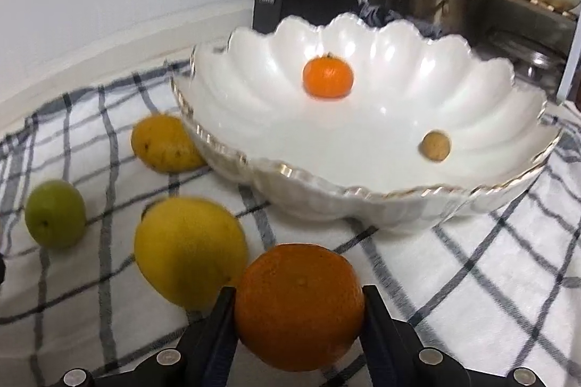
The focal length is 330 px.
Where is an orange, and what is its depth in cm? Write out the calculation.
Position in the image: (300, 299)
Edges: (234, 307), (364, 307)
Size in the image = 364 - 234 = 130 px
Physical size: about 4.1 cm
Distance = focal length * physical size / size in the image = 330 * 4.1 / 130 = 10.4 cm
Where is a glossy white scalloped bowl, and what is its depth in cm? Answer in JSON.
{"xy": [318, 158], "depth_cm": 24.2}
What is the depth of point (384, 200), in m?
0.129
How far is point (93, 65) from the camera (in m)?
0.395
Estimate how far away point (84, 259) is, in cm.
18.6
